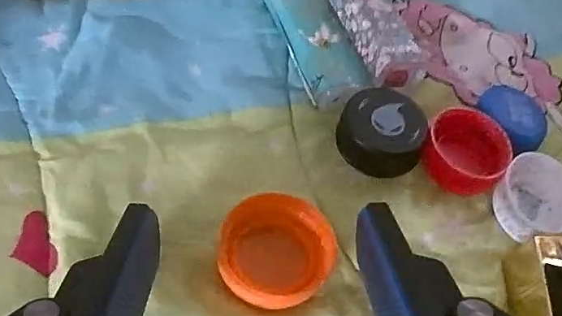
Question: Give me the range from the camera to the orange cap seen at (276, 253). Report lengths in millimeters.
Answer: About 130mm.

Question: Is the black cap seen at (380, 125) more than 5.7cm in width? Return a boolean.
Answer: False

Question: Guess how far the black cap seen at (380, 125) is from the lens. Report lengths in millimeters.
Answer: About 155mm.

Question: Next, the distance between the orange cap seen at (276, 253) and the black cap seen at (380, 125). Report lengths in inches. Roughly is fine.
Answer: About 2in.

